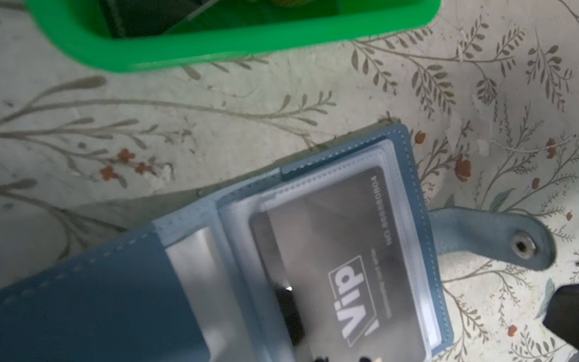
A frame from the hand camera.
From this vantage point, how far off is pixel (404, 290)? 12.7cm
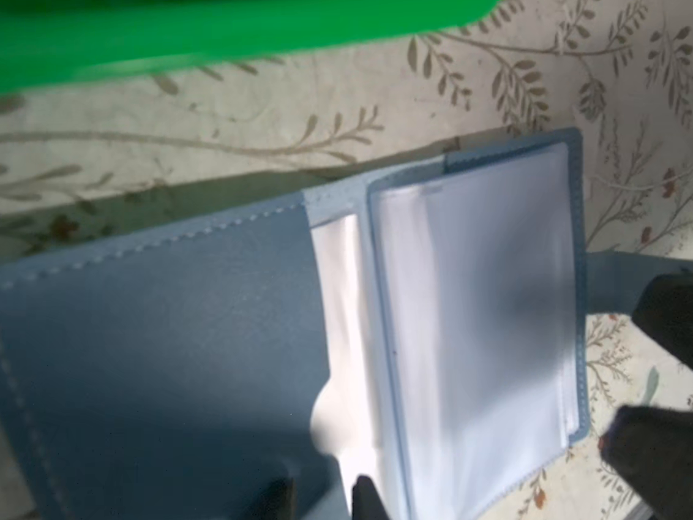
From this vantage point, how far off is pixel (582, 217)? 14.7cm
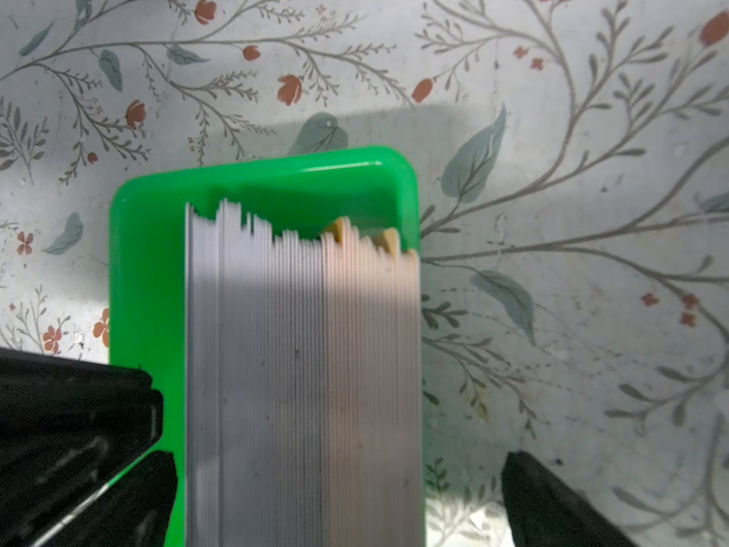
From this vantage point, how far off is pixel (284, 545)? 7.8cm
